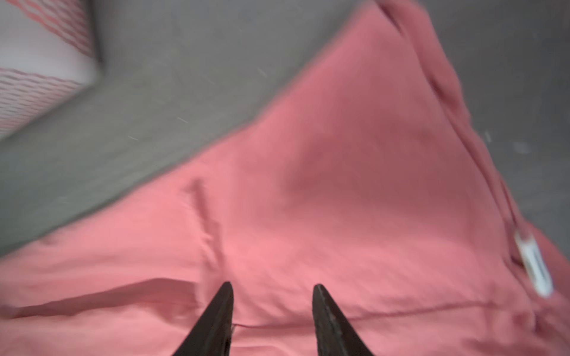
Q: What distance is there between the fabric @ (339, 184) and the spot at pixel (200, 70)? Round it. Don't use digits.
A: Sixteen centimetres.
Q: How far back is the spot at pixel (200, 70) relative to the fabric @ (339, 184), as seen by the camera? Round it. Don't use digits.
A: Four centimetres.
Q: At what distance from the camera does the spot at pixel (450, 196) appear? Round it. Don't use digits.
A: Thirteen centimetres.
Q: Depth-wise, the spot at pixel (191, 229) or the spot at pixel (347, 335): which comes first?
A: The spot at pixel (347, 335).
